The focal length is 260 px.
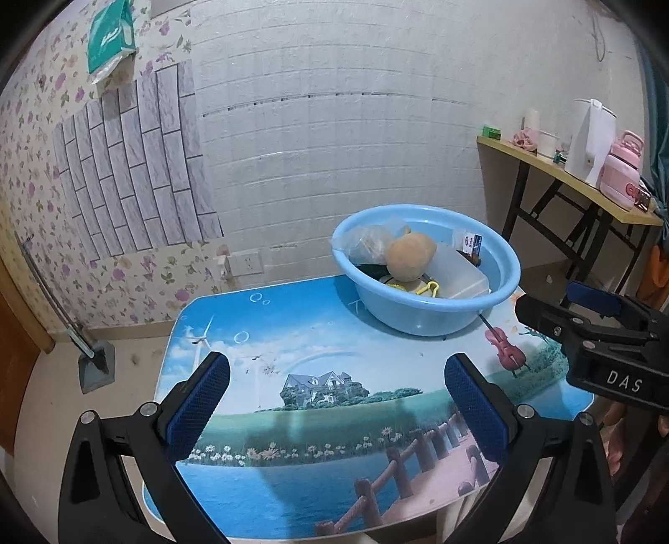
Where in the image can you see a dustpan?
[94, 364]

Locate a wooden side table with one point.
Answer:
(584, 188)

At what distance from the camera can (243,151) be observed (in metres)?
0.638

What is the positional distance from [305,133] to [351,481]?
29.91 inches

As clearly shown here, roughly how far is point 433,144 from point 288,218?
536 mm

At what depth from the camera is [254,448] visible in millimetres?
208

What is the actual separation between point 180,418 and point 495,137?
0.988 m

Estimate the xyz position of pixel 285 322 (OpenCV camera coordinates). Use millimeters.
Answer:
(-69, 59, 349)

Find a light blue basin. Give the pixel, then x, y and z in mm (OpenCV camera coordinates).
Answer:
(498, 262), at (233, -25, 315)

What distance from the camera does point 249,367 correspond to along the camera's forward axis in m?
0.290

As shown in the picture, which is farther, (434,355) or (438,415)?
(434,355)

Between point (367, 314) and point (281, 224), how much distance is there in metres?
0.555

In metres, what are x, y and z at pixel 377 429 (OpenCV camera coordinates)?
(0.041, 0.149, 0.222)

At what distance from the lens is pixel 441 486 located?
16.4cm

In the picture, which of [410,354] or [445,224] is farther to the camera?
[445,224]

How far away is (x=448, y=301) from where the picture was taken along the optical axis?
222 mm

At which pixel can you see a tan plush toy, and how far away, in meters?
(408, 255), 0.266 meters

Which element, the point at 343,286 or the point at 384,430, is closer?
the point at 384,430

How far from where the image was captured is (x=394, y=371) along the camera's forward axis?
0.277 metres

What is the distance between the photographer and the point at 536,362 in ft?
0.837

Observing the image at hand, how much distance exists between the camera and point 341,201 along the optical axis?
0.793m

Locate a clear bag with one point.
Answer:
(368, 241)

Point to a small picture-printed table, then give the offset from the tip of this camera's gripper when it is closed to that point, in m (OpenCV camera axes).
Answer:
(318,402), offset (-0.018, 0.096, 0.121)
